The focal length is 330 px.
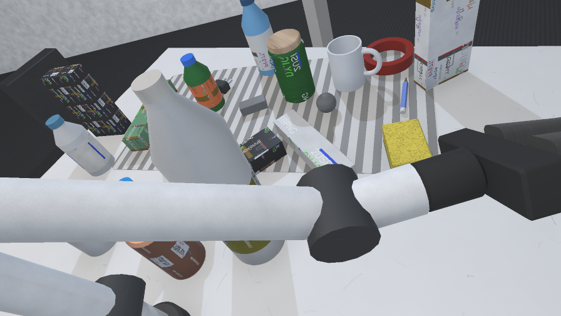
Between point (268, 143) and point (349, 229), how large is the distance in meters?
0.371

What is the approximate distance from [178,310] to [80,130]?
0.446 m

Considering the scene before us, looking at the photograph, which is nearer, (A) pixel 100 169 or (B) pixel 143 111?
(A) pixel 100 169

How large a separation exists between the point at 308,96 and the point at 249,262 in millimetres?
366

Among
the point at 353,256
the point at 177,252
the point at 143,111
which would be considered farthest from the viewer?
the point at 143,111

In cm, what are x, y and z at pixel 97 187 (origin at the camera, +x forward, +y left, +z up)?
(22.2, 12.5, -2.0)

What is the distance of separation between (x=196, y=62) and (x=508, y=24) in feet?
6.288

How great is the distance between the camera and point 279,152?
60.1 cm

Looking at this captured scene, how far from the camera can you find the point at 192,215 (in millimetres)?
228

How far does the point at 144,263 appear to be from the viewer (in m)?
0.548

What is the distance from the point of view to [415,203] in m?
0.250

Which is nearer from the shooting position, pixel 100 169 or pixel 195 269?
pixel 195 269

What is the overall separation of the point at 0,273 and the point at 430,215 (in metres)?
0.486

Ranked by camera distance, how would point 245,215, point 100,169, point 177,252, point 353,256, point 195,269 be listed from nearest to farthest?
point 245,215 → point 353,256 → point 177,252 → point 195,269 → point 100,169

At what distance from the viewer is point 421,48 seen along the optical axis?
1.866 feet

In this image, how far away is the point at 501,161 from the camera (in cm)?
22.6

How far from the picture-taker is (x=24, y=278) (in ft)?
0.942

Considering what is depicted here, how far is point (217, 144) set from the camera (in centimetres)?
32.6

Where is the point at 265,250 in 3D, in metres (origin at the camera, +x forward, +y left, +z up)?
(0.465, 0.022, -0.131)

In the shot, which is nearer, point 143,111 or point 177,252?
point 177,252

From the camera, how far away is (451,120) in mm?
560

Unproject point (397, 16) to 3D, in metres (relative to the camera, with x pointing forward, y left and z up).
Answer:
(2.184, -0.781, 0.944)

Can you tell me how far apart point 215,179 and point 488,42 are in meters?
1.973
